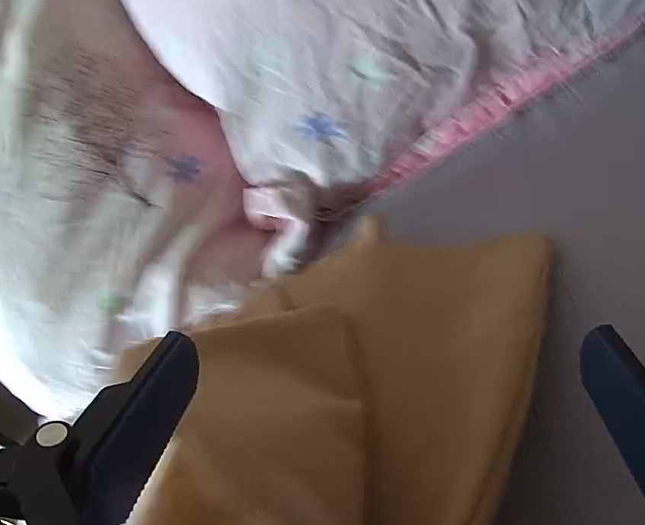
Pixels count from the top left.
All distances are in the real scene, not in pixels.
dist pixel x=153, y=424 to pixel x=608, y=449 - 14 centimeters
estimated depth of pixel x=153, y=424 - 9 centimeters
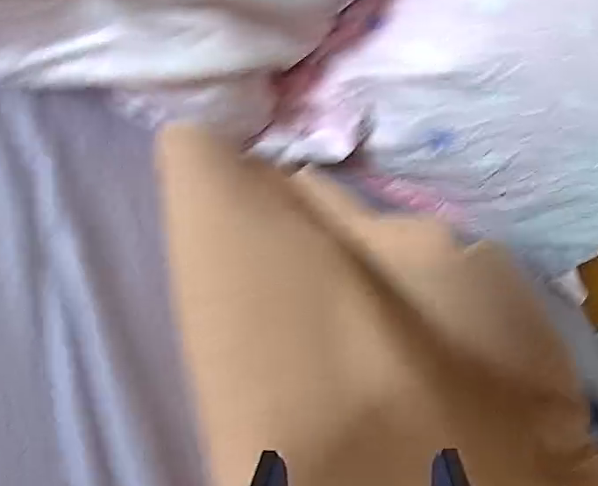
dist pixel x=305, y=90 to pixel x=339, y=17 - 6 centimeters
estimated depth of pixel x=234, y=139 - 30 centimeters
